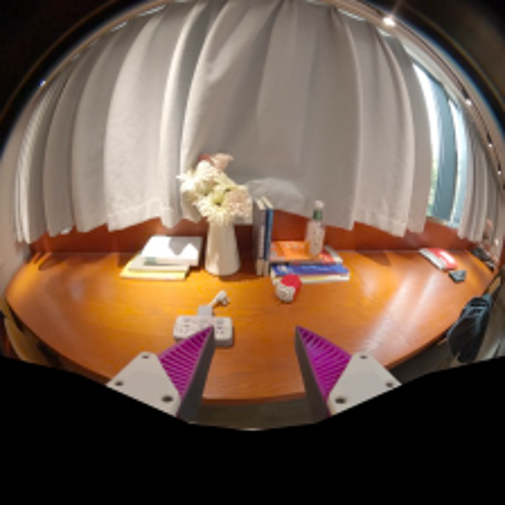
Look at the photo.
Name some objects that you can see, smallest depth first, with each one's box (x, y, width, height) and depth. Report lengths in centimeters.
white power strip: [174, 316, 58, 31], 43.2 cm
flower bouquet: [178, 153, 74, 122], 53.4 cm
red and white object: [275, 275, 27, 27], 54.9 cm
book: [119, 259, 68, 21], 63.1 cm
book: [252, 198, 14, 77], 63.3 cm
white flower vase: [205, 223, 36, 52], 65.4 cm
clear plastic bottle: [304, 201, 21, 56], 67.2 cm
book: [129, 255, 60, 18], 67.7 cm
book: [271, 264, 78, 16], 68.1 cm
book: [140, 234, 63, 32], 69.2 cm
book: [271, 241, 72, 23], 74.2 cm

